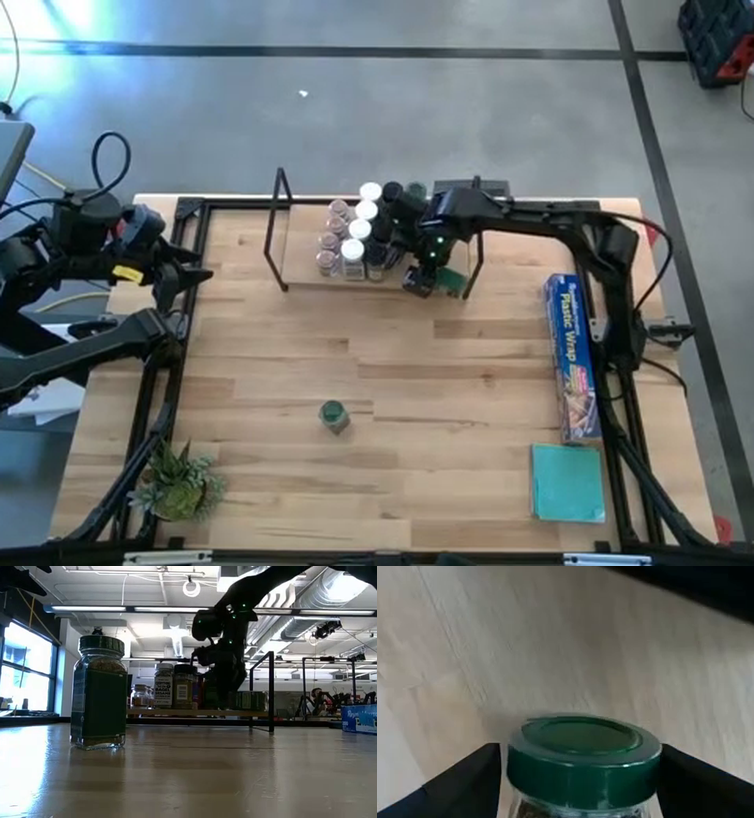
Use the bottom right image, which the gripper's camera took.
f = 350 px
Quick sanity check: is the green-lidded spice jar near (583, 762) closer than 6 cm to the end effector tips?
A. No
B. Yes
B
